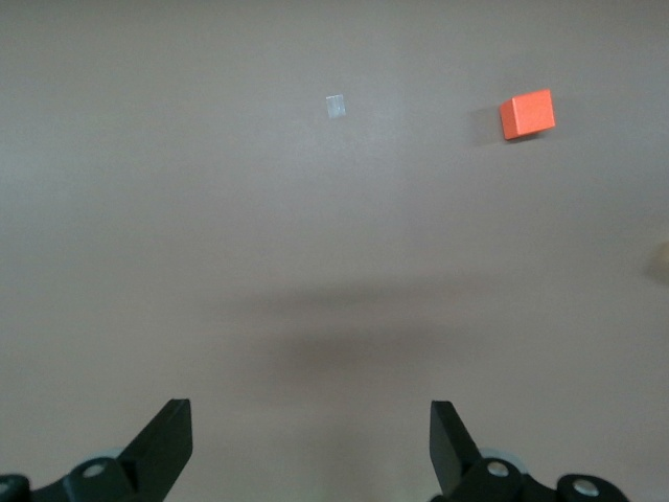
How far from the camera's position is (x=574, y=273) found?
59.7 cm

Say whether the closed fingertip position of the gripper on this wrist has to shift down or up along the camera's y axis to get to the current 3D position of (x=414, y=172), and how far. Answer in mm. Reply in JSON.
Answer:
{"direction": "up", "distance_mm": 182}

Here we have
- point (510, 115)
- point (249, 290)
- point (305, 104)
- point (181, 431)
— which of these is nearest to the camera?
point (181, 431)

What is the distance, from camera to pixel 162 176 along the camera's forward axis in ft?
1.95

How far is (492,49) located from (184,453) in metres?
0.60

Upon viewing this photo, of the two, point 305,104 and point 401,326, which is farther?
point 401,326

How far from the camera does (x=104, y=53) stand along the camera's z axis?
570 millimetres

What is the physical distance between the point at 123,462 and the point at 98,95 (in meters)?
0.62

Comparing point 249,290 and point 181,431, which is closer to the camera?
point 181,431

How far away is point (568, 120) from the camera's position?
0.56 metres

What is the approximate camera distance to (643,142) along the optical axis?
56.5 cm

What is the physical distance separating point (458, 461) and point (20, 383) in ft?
2.57

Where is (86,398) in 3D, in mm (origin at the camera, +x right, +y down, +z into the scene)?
(-410, 234, 653)

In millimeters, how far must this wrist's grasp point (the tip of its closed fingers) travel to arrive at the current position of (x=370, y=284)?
450

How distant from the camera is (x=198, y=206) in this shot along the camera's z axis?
599mm

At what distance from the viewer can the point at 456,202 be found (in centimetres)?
58.7

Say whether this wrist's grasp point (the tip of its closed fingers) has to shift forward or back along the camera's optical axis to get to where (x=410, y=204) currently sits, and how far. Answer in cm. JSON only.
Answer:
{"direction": "forward", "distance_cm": 42.5}

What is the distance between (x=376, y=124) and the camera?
1.881 ft

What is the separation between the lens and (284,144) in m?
0.58

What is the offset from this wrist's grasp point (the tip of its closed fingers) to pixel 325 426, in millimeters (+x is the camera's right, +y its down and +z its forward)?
(-9, 211, 484)

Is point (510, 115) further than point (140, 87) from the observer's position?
No

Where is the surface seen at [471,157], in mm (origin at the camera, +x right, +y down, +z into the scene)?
(191, -140, 576)

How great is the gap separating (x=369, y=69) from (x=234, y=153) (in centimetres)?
22.4

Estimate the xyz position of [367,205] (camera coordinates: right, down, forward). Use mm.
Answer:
(43, -73, 591)

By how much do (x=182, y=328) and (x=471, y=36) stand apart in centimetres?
60.0

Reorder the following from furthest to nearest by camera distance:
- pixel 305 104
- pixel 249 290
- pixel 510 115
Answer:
pixel 249 290
pixel 305 104
pixel 510 115

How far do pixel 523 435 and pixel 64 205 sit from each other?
79.6 centimetres
